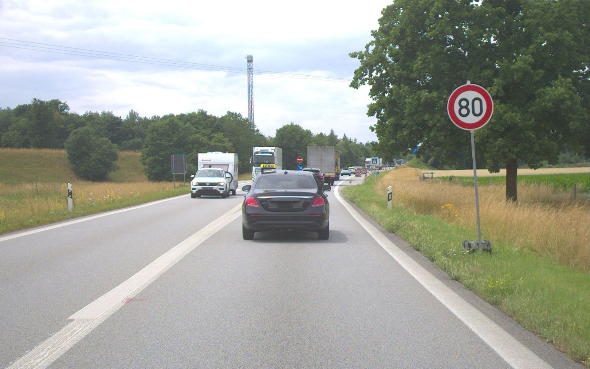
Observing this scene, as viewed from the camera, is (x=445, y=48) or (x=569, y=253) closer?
(x=569, y=253)

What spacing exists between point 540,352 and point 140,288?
19.7 ft

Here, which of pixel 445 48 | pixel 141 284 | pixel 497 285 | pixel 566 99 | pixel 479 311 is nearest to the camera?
pixel 479 311

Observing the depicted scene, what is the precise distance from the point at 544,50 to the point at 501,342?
94.2ft

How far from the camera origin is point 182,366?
26.5 ft

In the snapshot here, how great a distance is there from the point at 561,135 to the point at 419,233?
79.1ft

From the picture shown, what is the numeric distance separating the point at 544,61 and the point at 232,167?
24.3 metres

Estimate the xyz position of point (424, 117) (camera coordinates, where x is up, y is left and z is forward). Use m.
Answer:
(2.28, -4.78, 38.36)

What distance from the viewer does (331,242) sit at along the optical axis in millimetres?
21461

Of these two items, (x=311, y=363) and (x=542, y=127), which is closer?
(x=311, y=363)

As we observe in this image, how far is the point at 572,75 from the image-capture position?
1487 inches

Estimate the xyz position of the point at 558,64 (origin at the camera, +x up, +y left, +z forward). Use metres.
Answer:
(4.03, -9.26, 36.76)

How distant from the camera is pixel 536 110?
3659cm

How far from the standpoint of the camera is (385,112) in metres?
44.7

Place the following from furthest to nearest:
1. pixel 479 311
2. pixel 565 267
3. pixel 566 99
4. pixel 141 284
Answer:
pixel 566 99, pixel 565 267, pixel 141 284, pixel 479 311

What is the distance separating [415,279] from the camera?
14515 millimetres

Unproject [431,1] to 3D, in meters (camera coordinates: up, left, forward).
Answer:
(6.41, -4.98, 37.83)

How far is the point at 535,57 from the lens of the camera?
35624mm

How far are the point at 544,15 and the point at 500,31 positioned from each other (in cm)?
169

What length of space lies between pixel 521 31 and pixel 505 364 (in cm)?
3402

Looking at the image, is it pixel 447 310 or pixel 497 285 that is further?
pixel 497 285

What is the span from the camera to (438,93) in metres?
38.1

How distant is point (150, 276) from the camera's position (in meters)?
14.6
